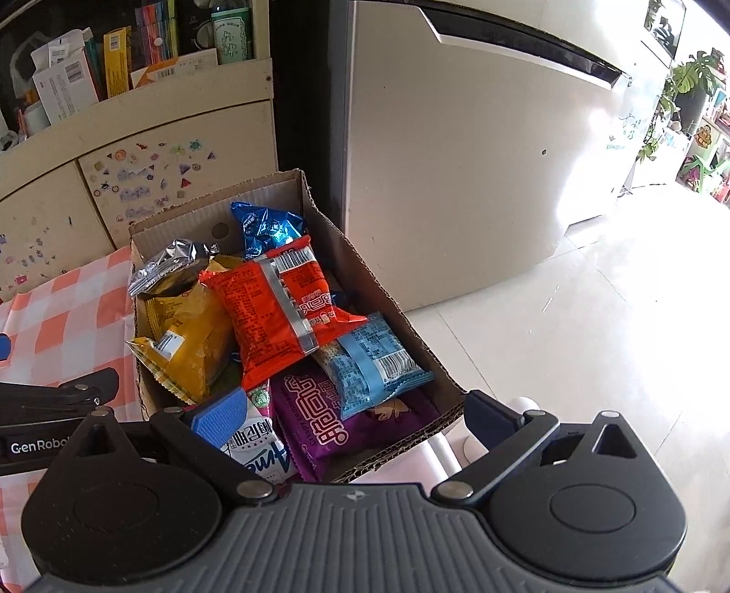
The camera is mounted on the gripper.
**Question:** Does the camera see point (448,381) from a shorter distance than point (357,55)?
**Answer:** yes

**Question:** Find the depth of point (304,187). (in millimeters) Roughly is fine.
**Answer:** 337

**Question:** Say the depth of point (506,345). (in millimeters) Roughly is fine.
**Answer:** 669

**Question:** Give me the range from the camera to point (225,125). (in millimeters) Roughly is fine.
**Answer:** 355

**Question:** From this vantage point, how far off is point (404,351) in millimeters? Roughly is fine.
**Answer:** 224

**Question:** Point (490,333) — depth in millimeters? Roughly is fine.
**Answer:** 683

